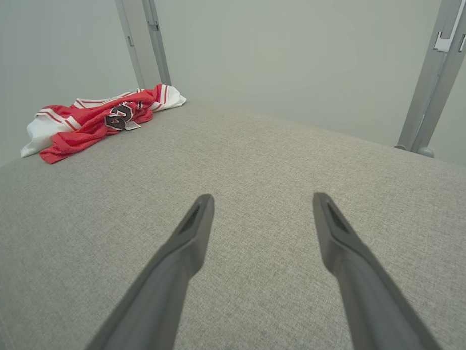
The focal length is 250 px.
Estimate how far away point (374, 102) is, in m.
0.59
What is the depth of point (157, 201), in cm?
27.9
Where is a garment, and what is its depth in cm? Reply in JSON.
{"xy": [74, 126], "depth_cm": 38.8}
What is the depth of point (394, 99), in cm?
56.5
